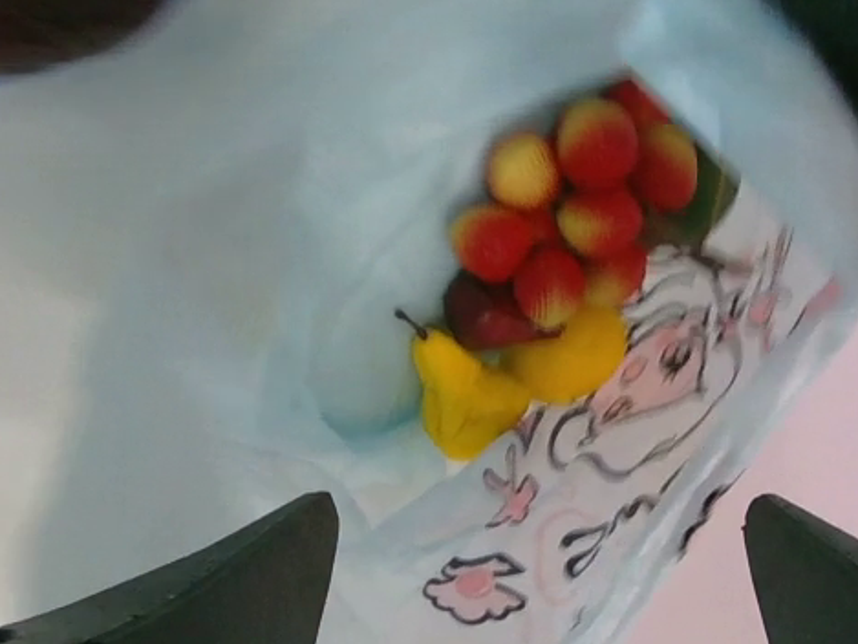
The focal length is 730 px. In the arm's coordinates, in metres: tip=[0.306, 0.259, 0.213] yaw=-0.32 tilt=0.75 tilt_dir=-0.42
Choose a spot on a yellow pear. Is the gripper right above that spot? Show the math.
Yellow pear: pixel (454, 390)
Where the gripper would land: (119, 109)
Error right in the picture ≈ 0.081 m
Error up in the picture ≈ -0.188 m
Picture right, in the arm's axes = (cos(yaw), sin(yaw)) = (cos(-0.32), sin(-0.32)) = (0.949, -0.315)
Picture up, in the arm's axes = (-sin(yaw), cos(yaw)) = (0.315, 0.949)
Move = error right × picture right + error up × picture up = 0.081 × (0.949, -0.315) + (-0.188) × (0.315, 0.949) = (0.018, -0.204) m
New position = tip + move = (0.306, 0.259) + (0.018, -0.204) = (0.324, 0.055) m
Distance to move = √(0.018² + (-0.204)²) = 0.205 m
Lined up (within 0.02 m)? 0.205 ≥ 0.02, so no
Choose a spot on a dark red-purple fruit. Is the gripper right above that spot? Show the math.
Dark red-purple fruit: pixel (485, 311)
Where the gripper would land: (119, 109)
Error right in the picture ≈ 0.103 m
Error up in the picture ≈ -0.137 m
Picture right, in the arm's axes = (cos(yaw), sin(yaw)) = (cos(-0.32), sin(-0.32)) = (0.949, -0.315)
Picture up, in the arm's axes = (-sin(yaw), cos(yaw)) = (0.315, 0.949)
Move = error right × picture right + error up × picture up = 0.103 × (0.949, -0.315) + (-0.137) × (0.315, 0.949) = (0.055, -0.162) m
New position = tip + move = (0.306, 0.259) + (0.055, -0.162) = (0.361, 0.097) m
Distance to move = √(0.055² + (-0.162)²) = 0.171 m
Lined up (within 0.02 m)? 0.171 ≥ 0.02, so no
